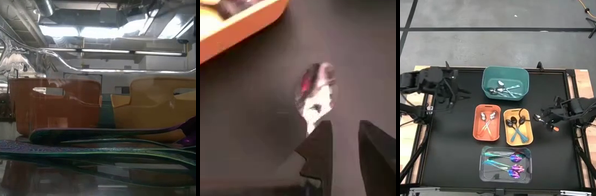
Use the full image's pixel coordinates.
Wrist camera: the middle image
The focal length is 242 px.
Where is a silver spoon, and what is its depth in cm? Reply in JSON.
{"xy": [318, 89], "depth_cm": 22.0}
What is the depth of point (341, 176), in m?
0.234
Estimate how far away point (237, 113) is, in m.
0.221
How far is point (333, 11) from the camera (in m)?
0.241
